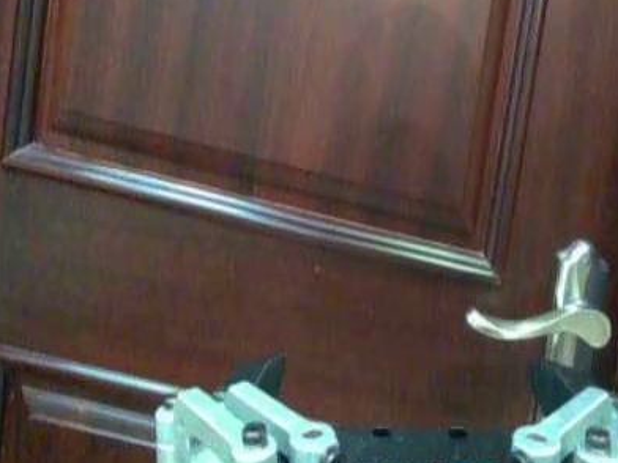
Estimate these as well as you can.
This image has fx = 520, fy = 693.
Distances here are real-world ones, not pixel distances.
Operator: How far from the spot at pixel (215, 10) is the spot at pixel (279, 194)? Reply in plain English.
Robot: The direct distance between the spot at pixel (279, 194) and the spot at pixel (215, 10) works out to 131 mm.
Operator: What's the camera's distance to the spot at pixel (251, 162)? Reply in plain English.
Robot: The depth of the spot at pixel (251, 162) is 454 mm.
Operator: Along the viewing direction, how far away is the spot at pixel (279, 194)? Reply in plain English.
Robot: In this image, the depth of the spot at pixel (279, 194) is roughly 453 mm.
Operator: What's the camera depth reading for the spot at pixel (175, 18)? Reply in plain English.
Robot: The spot at pixel (175, 18) is at a depth of 452 mm.
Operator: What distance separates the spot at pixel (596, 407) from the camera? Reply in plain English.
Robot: The distance between the lens and the spot at pixel (596, 407) is 132 mm.
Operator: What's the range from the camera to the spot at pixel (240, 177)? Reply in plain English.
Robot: The spot at pixel (240, 177) has a depth from the camera of 456 mm.
